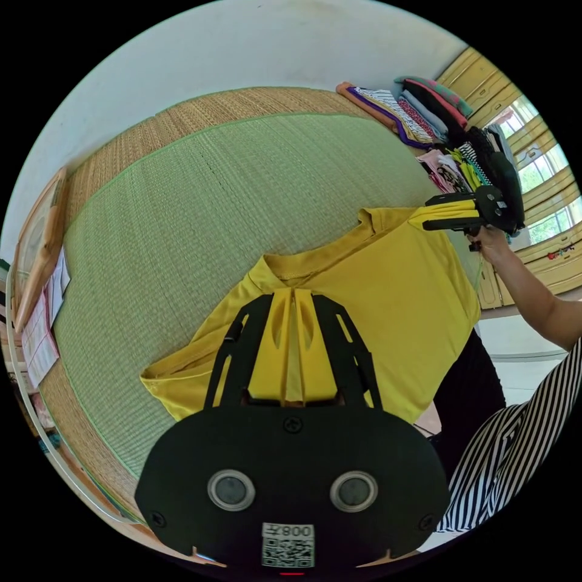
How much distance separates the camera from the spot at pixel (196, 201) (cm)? 23 cm
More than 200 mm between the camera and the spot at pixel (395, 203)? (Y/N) Y
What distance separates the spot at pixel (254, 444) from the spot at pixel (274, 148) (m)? 0.44 m
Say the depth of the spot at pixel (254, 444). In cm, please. 4 cm
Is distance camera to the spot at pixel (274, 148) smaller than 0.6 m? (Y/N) Y
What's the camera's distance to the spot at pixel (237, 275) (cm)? 23 cm
